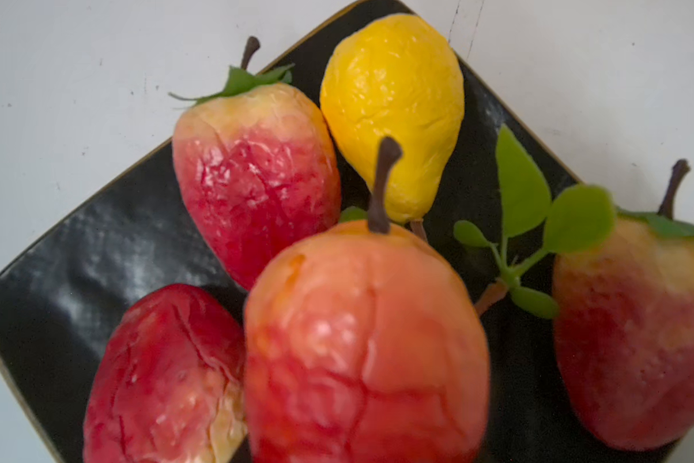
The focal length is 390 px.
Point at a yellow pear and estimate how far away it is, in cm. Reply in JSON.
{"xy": [395, 106], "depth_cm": 12.1}
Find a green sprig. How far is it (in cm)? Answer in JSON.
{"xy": [527, 215], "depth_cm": 11.6}
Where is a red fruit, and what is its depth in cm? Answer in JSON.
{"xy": [365, 364], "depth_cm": 6.2}
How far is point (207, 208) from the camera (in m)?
0.120
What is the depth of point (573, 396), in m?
0.133
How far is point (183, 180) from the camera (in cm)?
12.1
